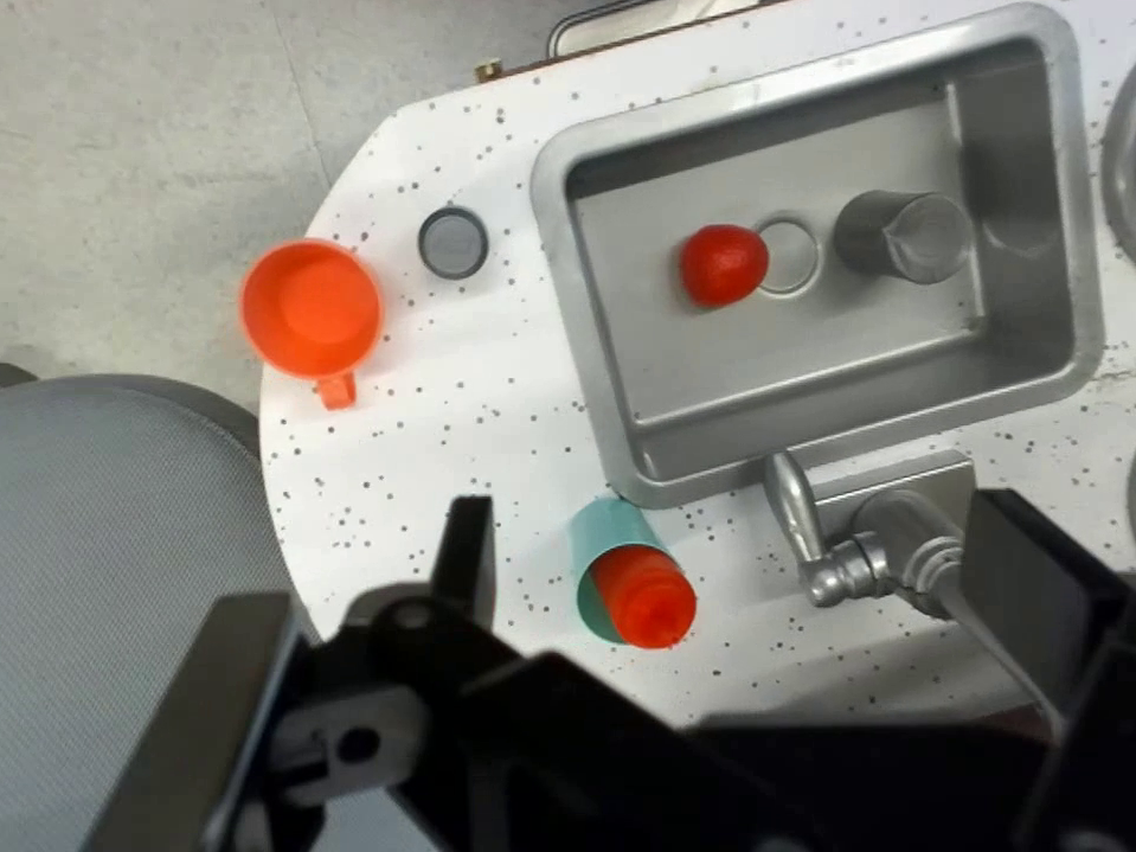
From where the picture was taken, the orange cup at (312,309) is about 38.5 cm away.
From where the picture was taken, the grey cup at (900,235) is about 40.5 cm away.
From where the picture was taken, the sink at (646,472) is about 42.2 cm away.
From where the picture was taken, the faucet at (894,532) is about 38.7 cm away.
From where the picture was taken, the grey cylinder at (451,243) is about 33.7 cm away.
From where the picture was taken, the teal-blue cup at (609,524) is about 39.6 cm away.
